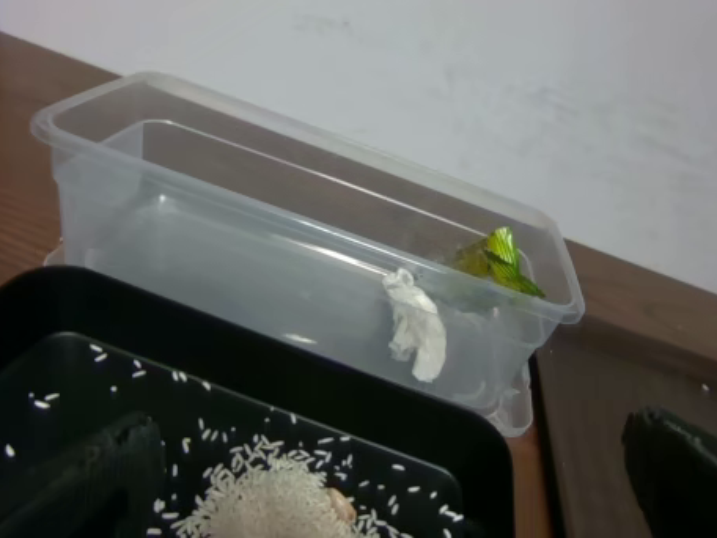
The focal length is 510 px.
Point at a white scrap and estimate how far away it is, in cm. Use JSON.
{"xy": [420, 332], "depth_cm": 29.7}
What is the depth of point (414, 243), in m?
0.399
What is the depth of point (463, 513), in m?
0.267
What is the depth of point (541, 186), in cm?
58.8
